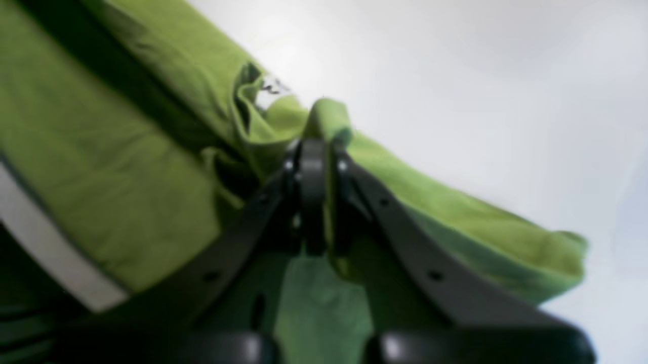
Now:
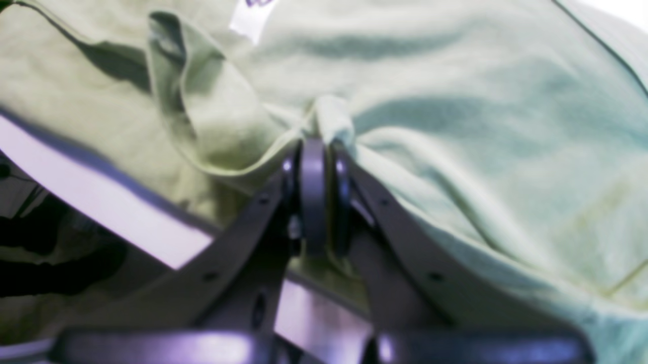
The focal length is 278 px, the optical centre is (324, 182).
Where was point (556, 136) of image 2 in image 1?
hidden
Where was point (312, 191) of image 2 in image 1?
moved
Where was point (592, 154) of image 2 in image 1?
hidden
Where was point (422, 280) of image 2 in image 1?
on the gripper
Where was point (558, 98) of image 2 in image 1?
hidden
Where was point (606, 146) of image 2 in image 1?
hidden
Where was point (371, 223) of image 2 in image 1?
on the gripper
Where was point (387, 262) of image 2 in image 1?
on the gripper
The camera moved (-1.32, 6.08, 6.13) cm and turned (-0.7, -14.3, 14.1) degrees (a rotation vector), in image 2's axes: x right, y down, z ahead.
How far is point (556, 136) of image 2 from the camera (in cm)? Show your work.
Same point in image 1: hidden, so can't triangulate
Depth ≈ 15.3 cm
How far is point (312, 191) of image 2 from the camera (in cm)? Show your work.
Same point in image 1: it moved, so can't triangulate
Depth ≈ 11.4 cm
